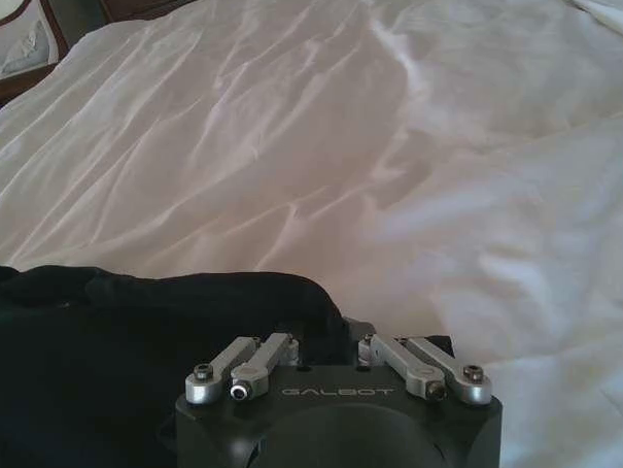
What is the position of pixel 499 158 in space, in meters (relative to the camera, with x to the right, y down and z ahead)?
(0.155, -0.062, 0.333)

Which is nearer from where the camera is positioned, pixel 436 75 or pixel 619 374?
pixel 619 374

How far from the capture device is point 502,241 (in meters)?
0.278

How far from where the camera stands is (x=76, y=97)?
0.809m

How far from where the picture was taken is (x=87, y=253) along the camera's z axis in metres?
0.368

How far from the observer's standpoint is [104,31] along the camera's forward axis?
4.037ft

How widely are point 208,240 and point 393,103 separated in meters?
0.271

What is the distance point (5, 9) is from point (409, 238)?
3868mm

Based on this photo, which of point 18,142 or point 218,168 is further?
point 18,142

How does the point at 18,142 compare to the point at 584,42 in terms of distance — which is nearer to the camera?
the point at 584,42

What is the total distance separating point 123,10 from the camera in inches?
101.11

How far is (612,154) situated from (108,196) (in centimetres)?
47.5

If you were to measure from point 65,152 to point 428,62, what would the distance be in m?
0.529

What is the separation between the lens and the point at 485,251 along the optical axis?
27.7 cm

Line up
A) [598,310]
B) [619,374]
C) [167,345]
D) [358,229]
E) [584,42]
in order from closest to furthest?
1. [619,374]
2. [598,310]
3. [167,345]
4. [358,229]
5. [584,42]

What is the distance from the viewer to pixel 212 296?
268 mm

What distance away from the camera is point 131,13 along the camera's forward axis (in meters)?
2.556

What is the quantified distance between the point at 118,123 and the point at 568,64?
595mm

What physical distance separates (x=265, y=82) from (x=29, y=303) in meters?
0.422

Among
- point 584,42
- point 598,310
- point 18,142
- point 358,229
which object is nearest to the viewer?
point 598,310

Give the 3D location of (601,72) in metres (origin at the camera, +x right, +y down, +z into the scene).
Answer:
(0.279, -0.155, 0.390)

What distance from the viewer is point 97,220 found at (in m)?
0.421

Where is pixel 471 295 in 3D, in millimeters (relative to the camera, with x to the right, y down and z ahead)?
(102, 39, 259)
